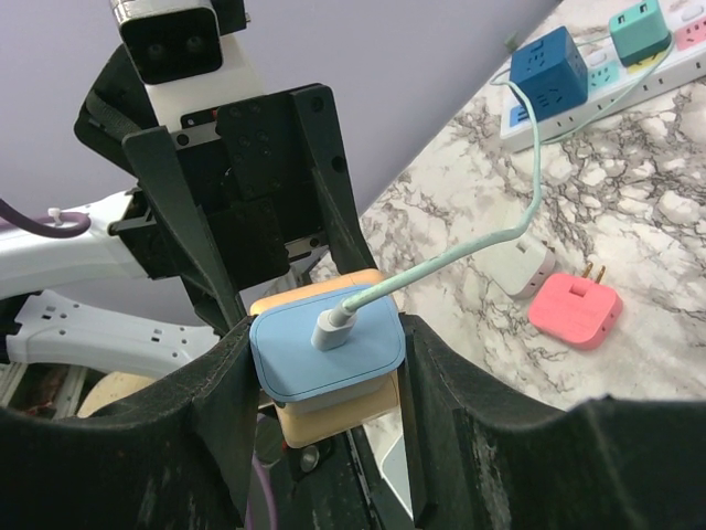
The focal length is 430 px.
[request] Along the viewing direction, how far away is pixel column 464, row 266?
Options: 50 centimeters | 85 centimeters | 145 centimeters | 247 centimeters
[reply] 50 centimeters
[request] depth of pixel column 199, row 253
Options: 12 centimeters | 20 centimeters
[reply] 20 centimeters
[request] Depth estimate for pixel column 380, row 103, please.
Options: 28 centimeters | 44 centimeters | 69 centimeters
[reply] 69 centimeters
